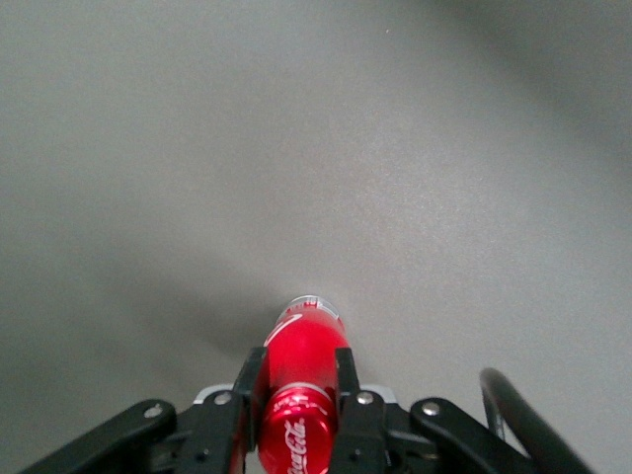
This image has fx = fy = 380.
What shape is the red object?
It is roughly cylindrical, with a rounded outline.
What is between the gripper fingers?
A red container with white Coca-Cola lettering is between the gripper fingers.
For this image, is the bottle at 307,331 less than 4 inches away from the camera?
No
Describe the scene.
A black gripper reaches in from the bottom edge, with a red Coca-Cola container between its fingers. Behind it is a plain grey surface with soft shadows, and a black cable curves at the lower right.
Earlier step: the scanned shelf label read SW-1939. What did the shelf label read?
SW-1939
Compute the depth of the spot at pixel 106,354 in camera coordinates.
11.5 inches
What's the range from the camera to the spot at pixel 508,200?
12.2 inches
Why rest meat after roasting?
To help it keep its juices
